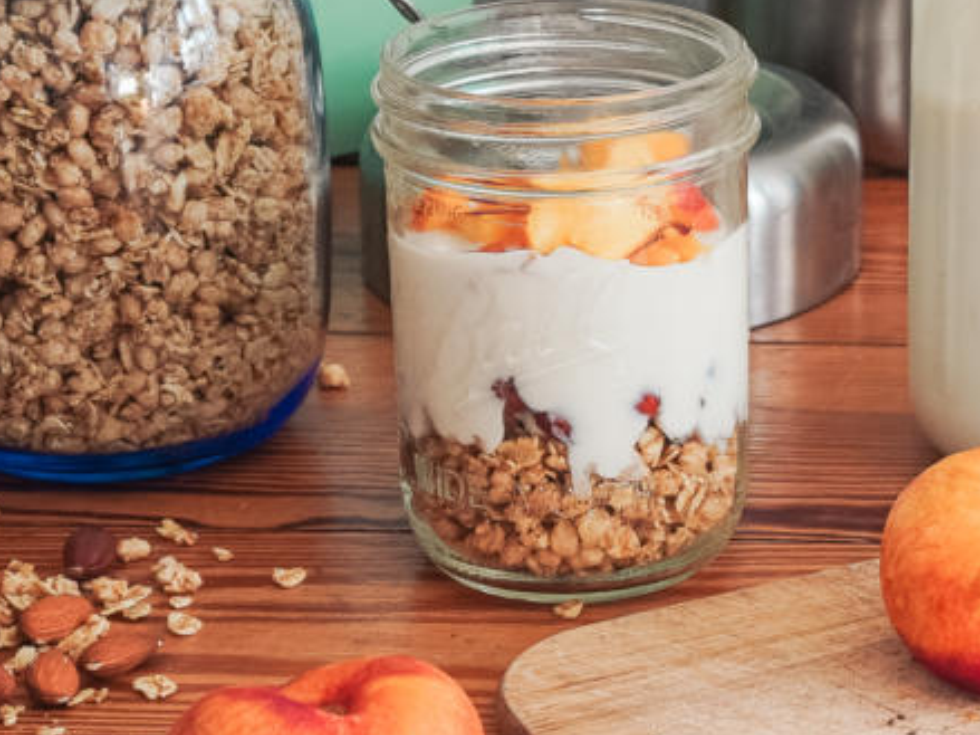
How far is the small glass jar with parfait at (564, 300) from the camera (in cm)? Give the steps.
Edge pixels: (564, 0), (564, 598)
True size ≈ 18.5 cm
Size in pixels = 598 - 0 = 598 px
Focal length ≈ 2760 px
Distance from the camera = focal length * true size / size in pixels = 2760 * 18.5 / 598 = 85.4 cm
